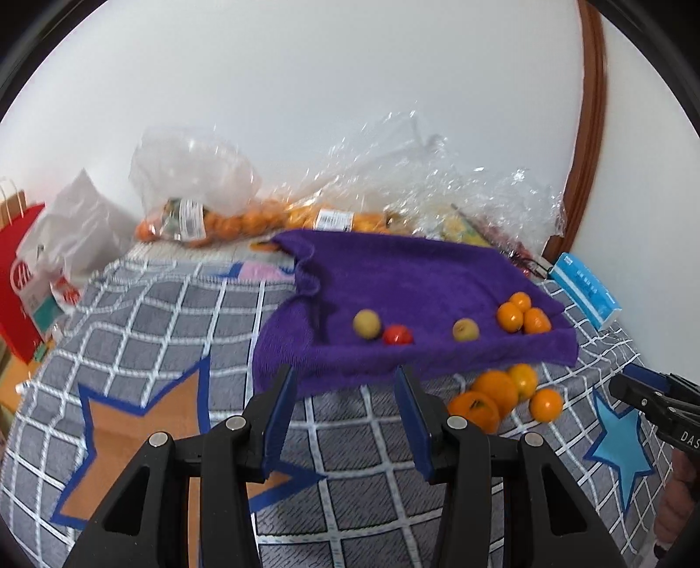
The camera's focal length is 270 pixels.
Along the camera's viewing axis, the point at 296,156 is 401 millimetres out.
The point at 157,326 and the point at 383,509 differ in depth, and the closer of them is the point at 383,509.
Looking at the point at 249,448 and the point at 355,120, the camera sits closer to the point at 249,448.
The camera's distance to the point at 276,268 comes out to 311 millimetres.
The point at 490,293 appears at a camera distance of 335 millimetres.
